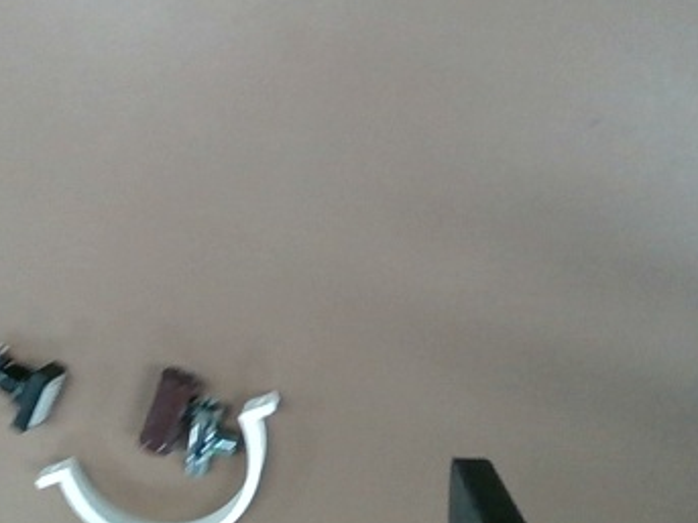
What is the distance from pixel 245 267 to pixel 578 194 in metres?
0.248

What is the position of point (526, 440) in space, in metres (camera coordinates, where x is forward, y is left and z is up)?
(0.626, -0.132, -0.135)

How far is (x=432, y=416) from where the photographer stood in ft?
2.036

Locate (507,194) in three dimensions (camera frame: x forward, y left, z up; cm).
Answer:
(58.2, -11.3, 4.9)

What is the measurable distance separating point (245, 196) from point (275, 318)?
0.096 m

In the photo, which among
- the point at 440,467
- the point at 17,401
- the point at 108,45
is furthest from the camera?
the point at 440,467

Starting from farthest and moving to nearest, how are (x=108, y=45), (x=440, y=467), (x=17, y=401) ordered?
(x=440, y=467)
(x=17, y=401)
(x=108, y=45)

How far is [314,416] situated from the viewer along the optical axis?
24.42 inches

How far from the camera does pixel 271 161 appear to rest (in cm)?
57.5

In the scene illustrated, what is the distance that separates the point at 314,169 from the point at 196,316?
0.145 m

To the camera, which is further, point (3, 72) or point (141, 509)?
point (141, 509)

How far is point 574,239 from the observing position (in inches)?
23.25

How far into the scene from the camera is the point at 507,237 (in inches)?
23.22

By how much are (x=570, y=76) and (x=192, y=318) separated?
328 mm

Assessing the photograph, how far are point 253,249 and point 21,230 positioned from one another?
18.1cm

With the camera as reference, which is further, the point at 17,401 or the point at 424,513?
the point at 424,513

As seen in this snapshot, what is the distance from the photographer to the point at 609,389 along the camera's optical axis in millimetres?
617

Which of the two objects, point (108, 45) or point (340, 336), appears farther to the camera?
point (340, 336)

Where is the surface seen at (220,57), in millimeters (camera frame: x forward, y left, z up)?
(557, 93, 148)

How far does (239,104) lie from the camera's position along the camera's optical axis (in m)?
0.565

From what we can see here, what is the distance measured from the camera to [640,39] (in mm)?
558

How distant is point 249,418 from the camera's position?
60.2cm
